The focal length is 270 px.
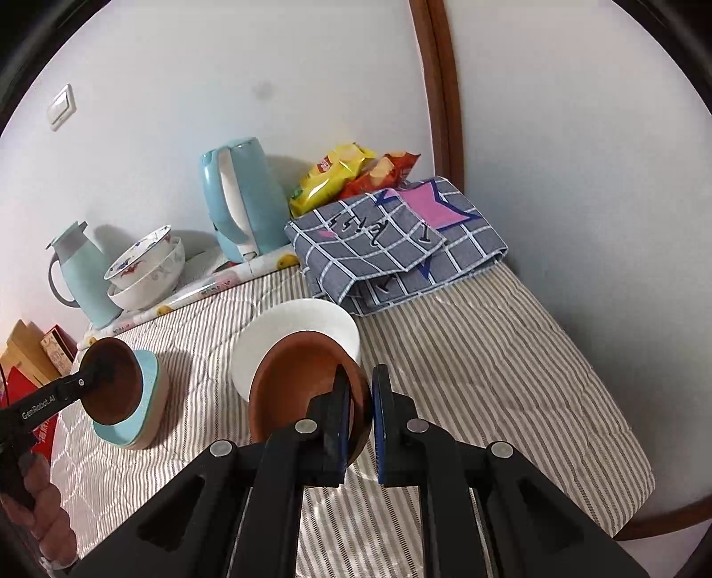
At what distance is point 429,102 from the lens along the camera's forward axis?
46.4cm

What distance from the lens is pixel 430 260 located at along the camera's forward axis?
13.74 inches

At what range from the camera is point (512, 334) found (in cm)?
27.1

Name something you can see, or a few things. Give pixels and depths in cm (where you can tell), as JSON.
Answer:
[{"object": "plates", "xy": [144, 400]}, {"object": "folded checked cloth", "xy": [391, 245], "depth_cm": 35.6}]

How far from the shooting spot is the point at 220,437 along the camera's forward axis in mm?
237

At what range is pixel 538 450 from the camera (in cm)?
17.9

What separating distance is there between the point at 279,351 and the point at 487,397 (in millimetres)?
201

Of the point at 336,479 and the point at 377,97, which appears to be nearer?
the point at 336,479

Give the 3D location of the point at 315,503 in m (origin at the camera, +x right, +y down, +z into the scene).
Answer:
(-0.039, 0.168, 0.184)

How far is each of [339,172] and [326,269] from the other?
0.727 feet

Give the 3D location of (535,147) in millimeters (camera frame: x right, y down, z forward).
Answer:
(268, -242, 311)

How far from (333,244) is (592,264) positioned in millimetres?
371

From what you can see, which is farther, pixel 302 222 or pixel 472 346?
pixel 302 222

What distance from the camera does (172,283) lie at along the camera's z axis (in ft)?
1.37

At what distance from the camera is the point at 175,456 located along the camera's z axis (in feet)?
0.72

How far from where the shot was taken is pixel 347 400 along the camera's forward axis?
0.297 feet

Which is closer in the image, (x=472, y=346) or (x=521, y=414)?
(x=521, y=414)

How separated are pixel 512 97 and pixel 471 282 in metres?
0.32
